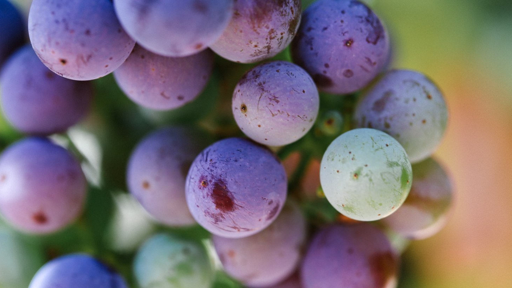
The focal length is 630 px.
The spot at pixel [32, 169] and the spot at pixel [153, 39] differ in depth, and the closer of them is the spot at pixel [153, 39].
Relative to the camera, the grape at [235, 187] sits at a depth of 90 mm.
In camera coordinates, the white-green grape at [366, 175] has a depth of 85 mm.
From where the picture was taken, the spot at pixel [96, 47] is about 84 mm away.
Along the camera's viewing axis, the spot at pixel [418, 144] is 98 mm out.
